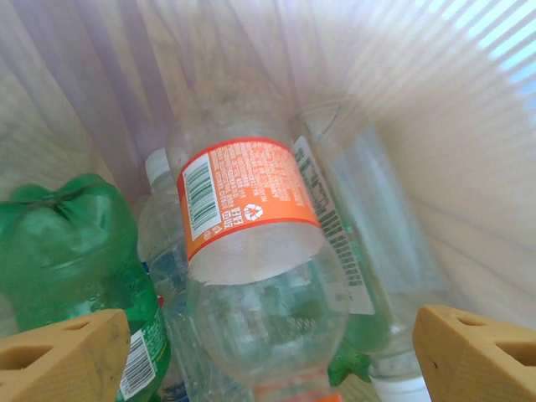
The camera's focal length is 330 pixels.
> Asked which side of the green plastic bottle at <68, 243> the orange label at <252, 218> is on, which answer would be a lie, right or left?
left
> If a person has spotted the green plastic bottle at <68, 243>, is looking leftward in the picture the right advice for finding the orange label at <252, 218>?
no
